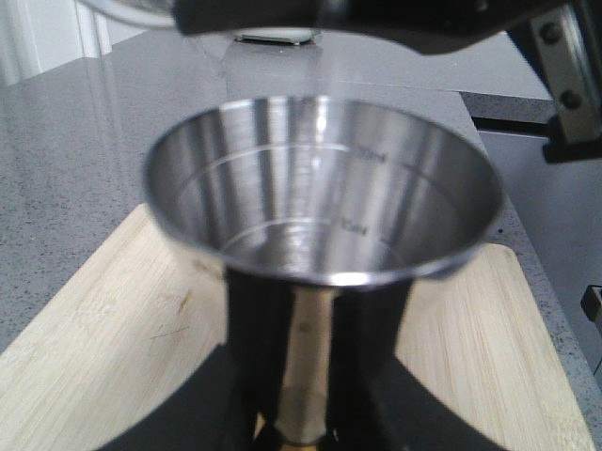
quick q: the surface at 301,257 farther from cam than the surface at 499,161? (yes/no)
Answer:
No.
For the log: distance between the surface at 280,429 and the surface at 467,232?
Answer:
Best guess: 4.3 centimeters.
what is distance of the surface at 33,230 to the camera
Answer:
Close to 35.2 centimeters.
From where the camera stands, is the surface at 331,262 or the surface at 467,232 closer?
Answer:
The surface at 467,232, by the look of it.
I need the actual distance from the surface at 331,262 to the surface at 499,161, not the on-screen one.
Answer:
Roughly 78.3 centimeters.
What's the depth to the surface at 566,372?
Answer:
That's 25.9 centimeters.
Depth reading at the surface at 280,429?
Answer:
I'd say 7.6 centimeters.
